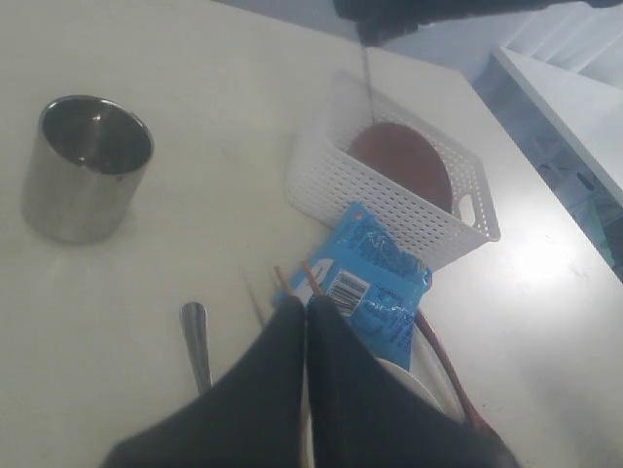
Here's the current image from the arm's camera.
Does moving the brown plate @ (387,146) to where the cup is mean moving it farther from the camera or closer to the camera?
Closer
From the blue snack packet, which vertical direction in the image leads to the cup? Say up or down.
Up
To place the cup at the blue snack packet, which direction across the image would it travel, left or right?
Right
which direction does the basket @ (325,179) need to be dragged to reach the cup, right or left?
Left
Which way must the cup move to reach the brown plate @ (387,146), left or right?
Right
Which vertical direction in the frame gets the brown plate @ (387,146) over to the blue snack packet?
Down
Down or up in the picture: which way must the basket @ (325,179) go to end up at the blue snack packet?
Down
